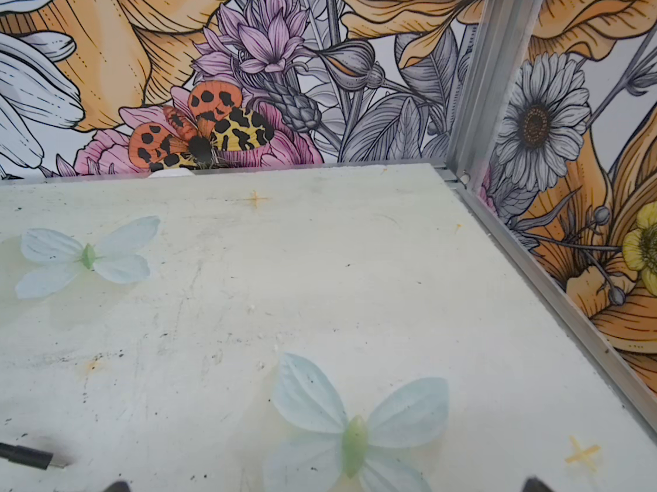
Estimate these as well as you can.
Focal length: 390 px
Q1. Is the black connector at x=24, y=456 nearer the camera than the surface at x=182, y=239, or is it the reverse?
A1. The black connector at x=24, y=456

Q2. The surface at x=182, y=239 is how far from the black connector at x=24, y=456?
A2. Roughly 17.9 cm

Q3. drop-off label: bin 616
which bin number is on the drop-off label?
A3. it's bin 616.

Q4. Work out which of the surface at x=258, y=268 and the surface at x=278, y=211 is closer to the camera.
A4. The surface at x=258, y=268

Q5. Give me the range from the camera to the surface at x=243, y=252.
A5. Roughly 31.7 cm

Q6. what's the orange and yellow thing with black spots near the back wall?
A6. it looks like a decorative butterfly.

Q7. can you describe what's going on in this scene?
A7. there's a scuffed white surface with pale, translucent butterfly decorations on it and a brighter spotted one by the back. the walls around it are covered in a floral print with orange, pink and grey flowers. a black cable end pokes in at the lower left.

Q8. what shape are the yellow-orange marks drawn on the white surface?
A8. they're shaped like little crosses or plus signs.

